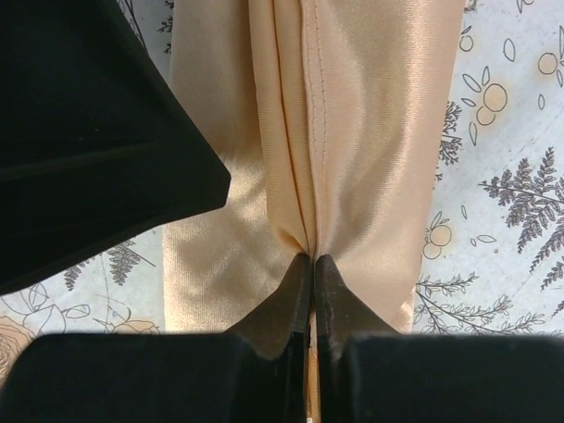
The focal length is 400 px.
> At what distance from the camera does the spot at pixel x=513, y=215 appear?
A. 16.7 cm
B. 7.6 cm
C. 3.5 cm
A. 16.7 cm
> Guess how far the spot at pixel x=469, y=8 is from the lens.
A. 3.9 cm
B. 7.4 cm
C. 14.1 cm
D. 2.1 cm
C. 14.1 cm
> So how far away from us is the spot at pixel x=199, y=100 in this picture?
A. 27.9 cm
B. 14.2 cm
B. 14.2 cm
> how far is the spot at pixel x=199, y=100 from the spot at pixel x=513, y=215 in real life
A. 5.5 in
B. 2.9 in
A. 5.5 in
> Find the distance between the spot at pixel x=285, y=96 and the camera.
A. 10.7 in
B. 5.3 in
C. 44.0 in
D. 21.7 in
B. 5.3 in
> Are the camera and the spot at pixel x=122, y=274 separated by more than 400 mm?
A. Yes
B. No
B. No
